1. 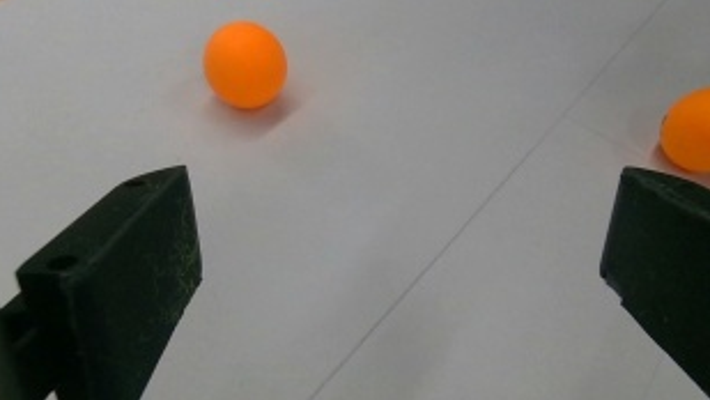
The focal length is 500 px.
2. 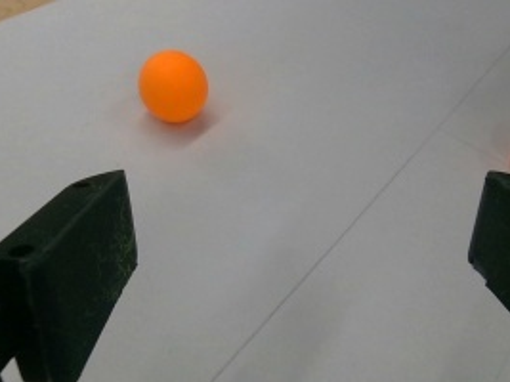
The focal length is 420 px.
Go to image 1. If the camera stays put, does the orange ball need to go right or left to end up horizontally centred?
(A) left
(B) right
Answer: B
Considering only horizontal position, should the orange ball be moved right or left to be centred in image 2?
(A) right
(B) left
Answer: A
